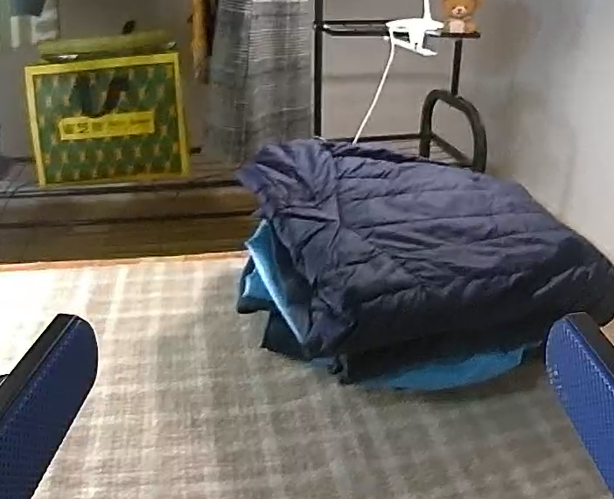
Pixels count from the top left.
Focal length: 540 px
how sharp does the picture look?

a bit soft and grainy

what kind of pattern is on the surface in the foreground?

a pale plaid or checked pattern

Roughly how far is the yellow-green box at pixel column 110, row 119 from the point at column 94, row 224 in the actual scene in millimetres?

Around 473 millimetres.

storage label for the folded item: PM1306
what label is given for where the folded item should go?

it should go to the spot labelled PM1306.

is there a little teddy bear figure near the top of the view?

yes, there's a small brown bear up on the rack.

